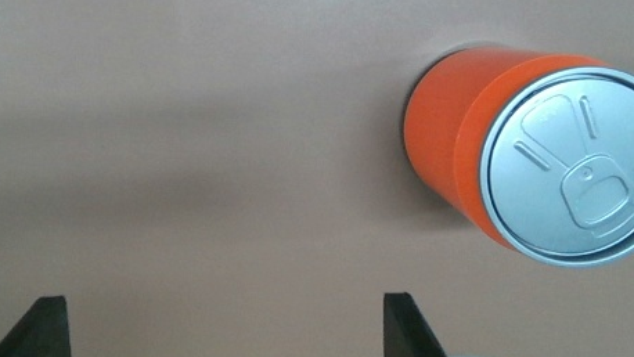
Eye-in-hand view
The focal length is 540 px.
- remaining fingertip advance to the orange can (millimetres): 271
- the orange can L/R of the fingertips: right
